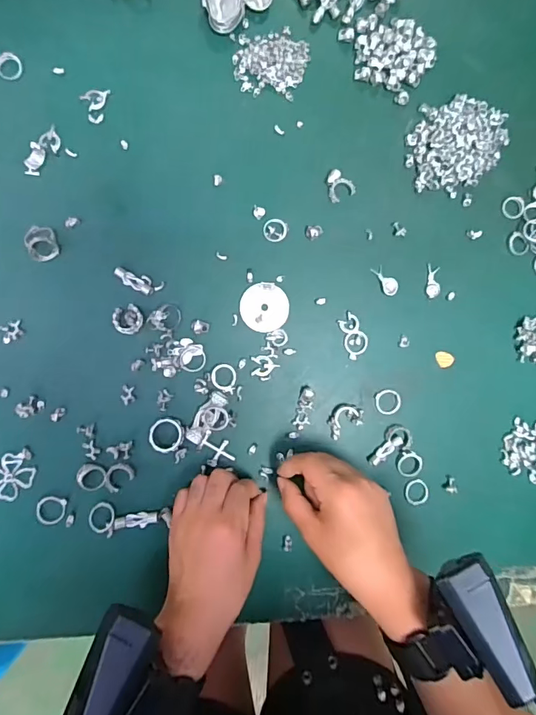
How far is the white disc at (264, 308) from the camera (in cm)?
38.8
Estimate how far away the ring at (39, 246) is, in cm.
36.4
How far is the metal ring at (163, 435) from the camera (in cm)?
36.7
